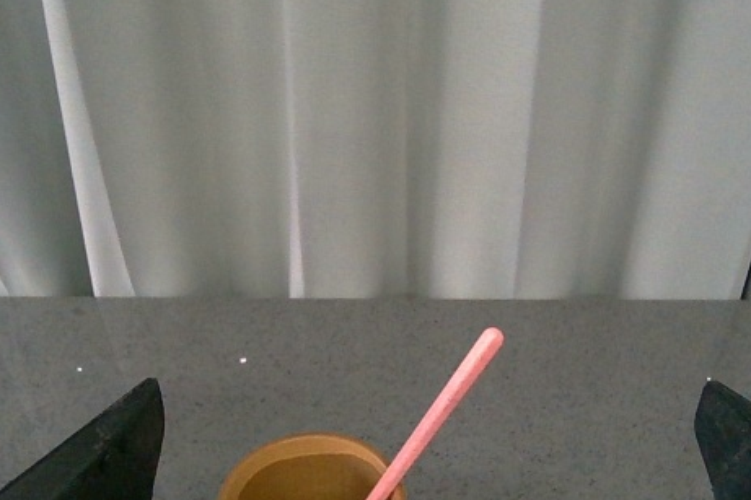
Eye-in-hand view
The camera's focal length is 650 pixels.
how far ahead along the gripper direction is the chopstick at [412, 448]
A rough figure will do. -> 5 inches.
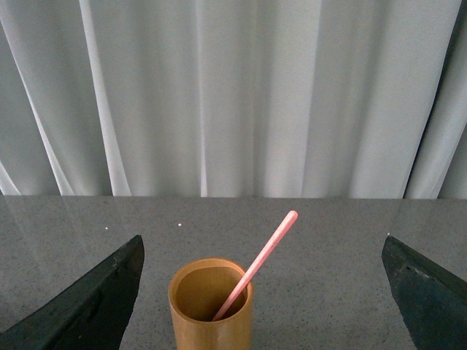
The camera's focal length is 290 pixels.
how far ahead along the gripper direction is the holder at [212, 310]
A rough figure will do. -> 5 inches.
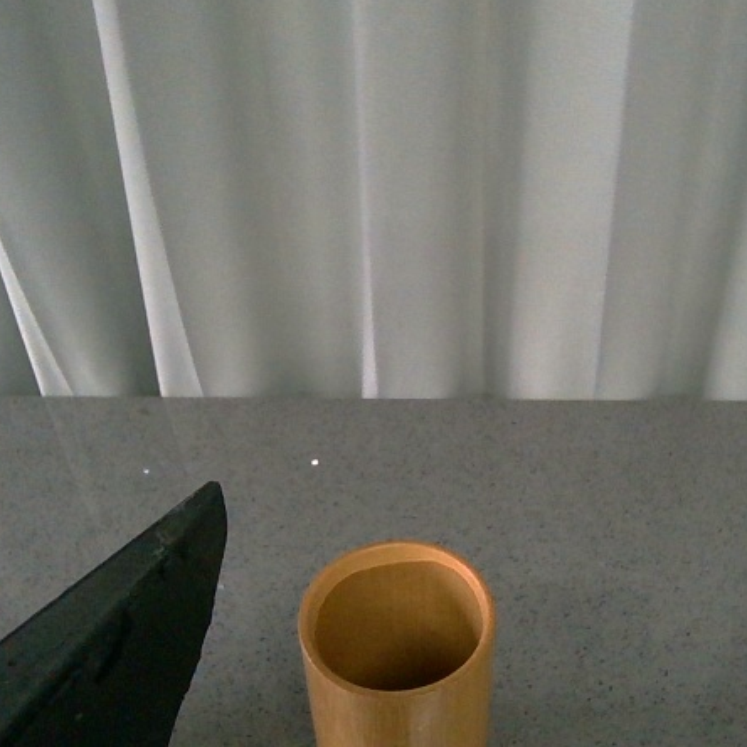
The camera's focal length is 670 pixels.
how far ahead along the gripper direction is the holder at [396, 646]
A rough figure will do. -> 5 inches.
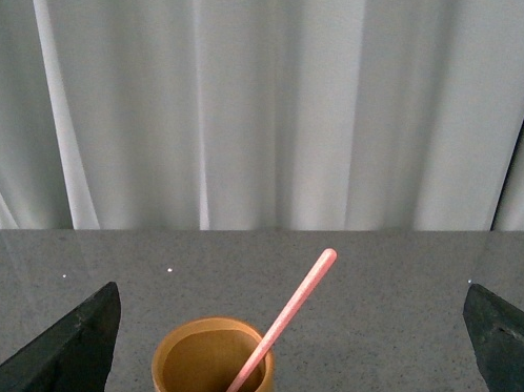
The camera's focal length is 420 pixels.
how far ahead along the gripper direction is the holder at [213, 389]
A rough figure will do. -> 5 inches.
